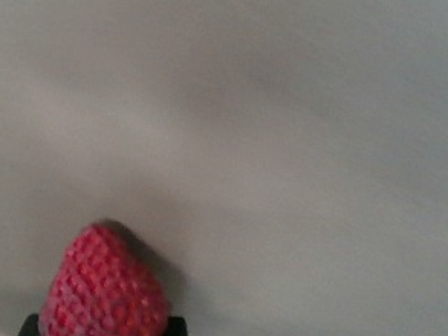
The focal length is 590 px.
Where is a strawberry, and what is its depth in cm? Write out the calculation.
Position in the image: (104, 310)
Opposite edges: (49, 287), (162, 331)
Size in pixels = sqrt((162 - 49)^2 + (331 - 287)^2) = 121 px
Real size ≈ 2.8 cm
Depth = focal length * real size / size in pixels = 590 * 2.8 / 121 = 13.7 cm
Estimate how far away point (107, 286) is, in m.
0.14
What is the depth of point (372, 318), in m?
0.15
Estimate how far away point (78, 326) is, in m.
0.14
